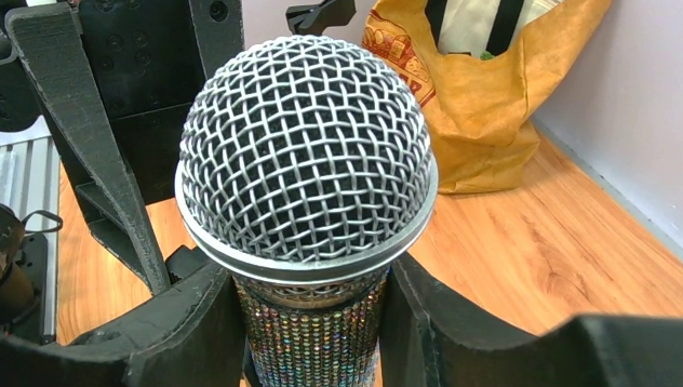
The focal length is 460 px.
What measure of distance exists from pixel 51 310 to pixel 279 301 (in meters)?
0.519

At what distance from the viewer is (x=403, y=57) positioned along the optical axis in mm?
600

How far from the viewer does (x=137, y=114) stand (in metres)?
0.173

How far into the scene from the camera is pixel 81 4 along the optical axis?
0.153m

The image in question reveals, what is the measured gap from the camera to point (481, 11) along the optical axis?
0.709 meters

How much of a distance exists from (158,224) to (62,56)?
0.468 meters

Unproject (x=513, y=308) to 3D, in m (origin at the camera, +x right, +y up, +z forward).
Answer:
(0.189, -0.127, 0.520)

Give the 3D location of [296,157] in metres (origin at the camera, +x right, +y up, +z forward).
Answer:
(-0.007, 0.006, 0.074)

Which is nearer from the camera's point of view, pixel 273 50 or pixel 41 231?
pixel 273 50

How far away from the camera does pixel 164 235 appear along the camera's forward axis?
0.574 metres

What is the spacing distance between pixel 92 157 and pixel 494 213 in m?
0.539

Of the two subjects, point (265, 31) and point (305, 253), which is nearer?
point (305, 253)

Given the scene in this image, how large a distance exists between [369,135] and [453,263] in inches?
20.04

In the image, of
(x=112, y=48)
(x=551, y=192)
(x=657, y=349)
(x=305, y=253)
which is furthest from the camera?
(x=551, y=192)

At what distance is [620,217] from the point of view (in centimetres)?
61.6

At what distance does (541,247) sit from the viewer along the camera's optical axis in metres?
0.580

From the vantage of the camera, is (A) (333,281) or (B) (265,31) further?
(B) (265,31)

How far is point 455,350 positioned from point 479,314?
0.078 feet

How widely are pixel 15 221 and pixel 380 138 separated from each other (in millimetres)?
485

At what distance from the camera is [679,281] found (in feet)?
1.808

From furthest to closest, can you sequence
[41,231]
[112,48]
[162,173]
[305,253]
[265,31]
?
[265,31], [41,231], [162,173], [112,48], [305,253]

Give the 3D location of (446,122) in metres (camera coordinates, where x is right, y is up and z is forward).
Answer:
(0.128, 0.086, 0.575)

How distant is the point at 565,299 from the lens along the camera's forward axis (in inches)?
20.85
